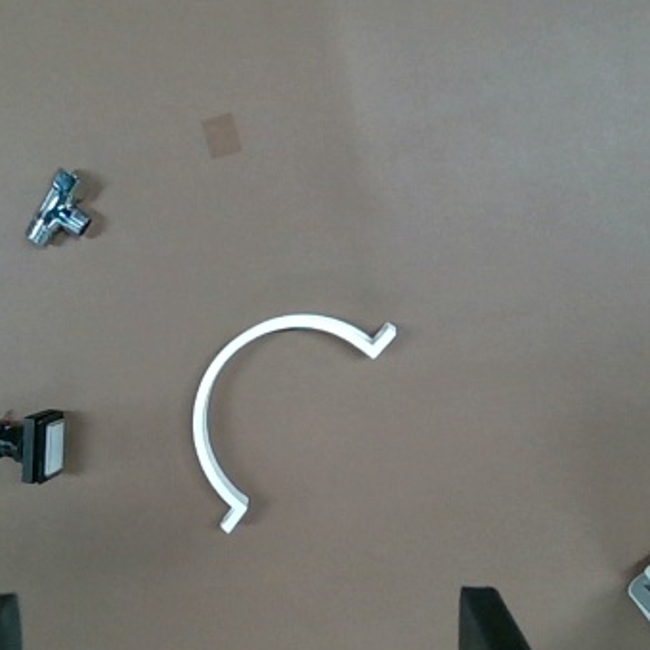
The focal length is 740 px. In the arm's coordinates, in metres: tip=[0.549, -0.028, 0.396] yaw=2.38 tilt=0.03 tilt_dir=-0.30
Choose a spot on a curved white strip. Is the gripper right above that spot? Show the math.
Curved white strip: pixel (295, 322)
Going straight down, the gripper lands at: (291, 355)
Gap right in the image ~ 0.003 m
Gap up in the image ~ 0.027 m
Image right, in the arm's axes = (cos(yaw), sin(yaw)) = (cos(2.38), sin(2.38)) = (-0.724, 0.690)
Image up, in the arm's axes = (-sin(yaw), cos(yaw)) = (-0.690, -0.724)
Move = gap right * image right + gap up * image up = 0.003 * (-0.724, 0.690) + 0.027 * (-0.690, -0.724) = (-0.021, -0.017) m
Goal = tip + move = (0.549, -0.028) + (-0.021, -0.017) = (0.528, -0.045) m
Distance to move = sqrt((-0.021)**2 + (-0.017)**2) = 0.027 m
Lined up (within 0.02 m)? 0.027 >= 0.02, so no
